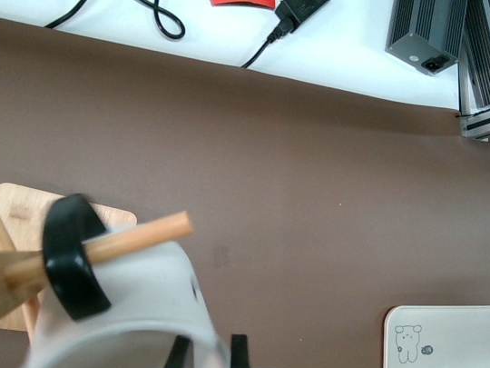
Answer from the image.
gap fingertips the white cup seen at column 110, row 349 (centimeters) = 5.2
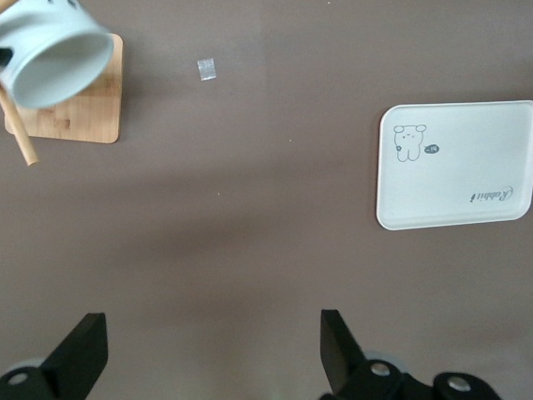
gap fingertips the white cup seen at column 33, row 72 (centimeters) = 25.3
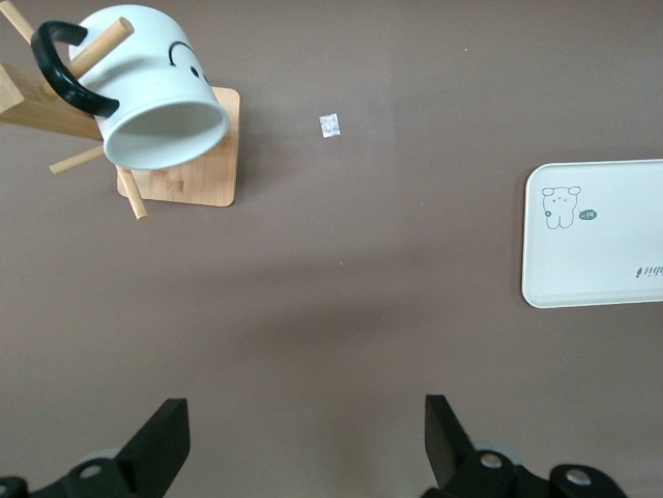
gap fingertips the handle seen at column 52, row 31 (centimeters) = 24.9
